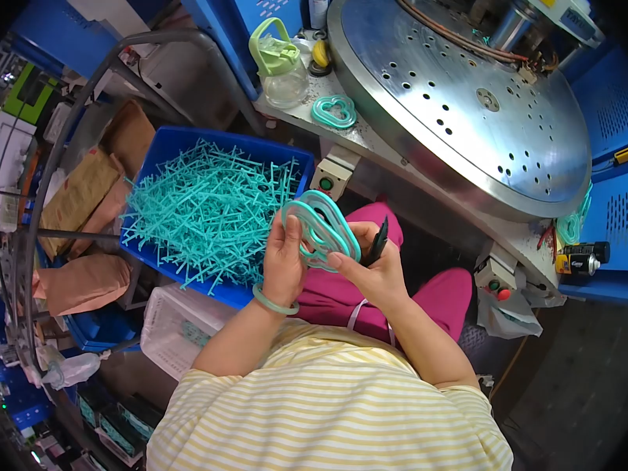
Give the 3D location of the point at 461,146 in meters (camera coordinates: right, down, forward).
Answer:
(0.319, -0.195, 0.424)

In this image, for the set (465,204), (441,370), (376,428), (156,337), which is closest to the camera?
(376,428)

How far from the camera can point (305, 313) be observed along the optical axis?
442mm

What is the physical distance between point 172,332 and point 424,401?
1.196 metres

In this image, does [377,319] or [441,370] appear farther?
[377,319]

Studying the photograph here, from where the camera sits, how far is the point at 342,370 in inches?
10.44

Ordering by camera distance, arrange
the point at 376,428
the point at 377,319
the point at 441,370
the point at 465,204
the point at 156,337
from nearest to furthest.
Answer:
the point at 376,428
the point at 441,370
the point at 377,319
the point at 465,204
the point at 156,337

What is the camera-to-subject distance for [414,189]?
93.5 centimetres

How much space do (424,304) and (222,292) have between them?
65.6 cm

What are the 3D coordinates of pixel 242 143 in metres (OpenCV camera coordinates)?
(-0.274, -0.360, 0.858)

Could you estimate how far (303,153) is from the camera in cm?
72.1

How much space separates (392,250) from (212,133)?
0.872m

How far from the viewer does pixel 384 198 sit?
0.647 meters

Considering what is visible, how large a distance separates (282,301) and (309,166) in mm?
505

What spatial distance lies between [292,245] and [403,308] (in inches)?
6.62

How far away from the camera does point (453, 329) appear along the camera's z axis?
1.567 feet

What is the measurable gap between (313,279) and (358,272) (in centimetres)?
27.1

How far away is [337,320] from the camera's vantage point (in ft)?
1.340

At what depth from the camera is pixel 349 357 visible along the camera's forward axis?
29.3 centimetres

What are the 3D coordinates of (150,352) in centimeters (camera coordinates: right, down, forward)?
(-75.2, 53.6, 82.2)

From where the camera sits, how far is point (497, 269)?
52.2 cm

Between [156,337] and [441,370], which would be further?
[156,337]
